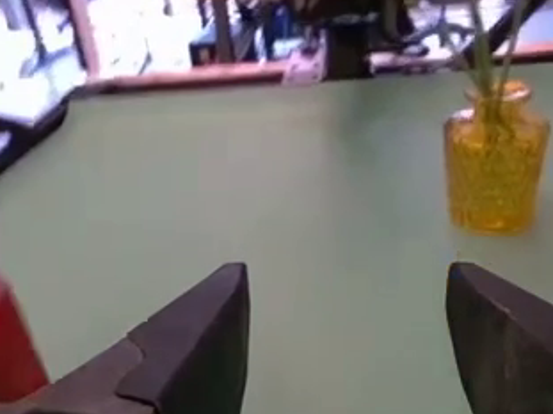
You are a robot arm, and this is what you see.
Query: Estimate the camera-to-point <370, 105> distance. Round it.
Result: 65 centimeters.
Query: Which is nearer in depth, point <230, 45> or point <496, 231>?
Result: Point <496, 231>.
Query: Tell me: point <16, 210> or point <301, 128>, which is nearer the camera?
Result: Point <16, 210>.
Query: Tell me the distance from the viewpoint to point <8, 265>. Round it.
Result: 44 centimeters.
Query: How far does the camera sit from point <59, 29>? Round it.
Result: 381 centimeters.
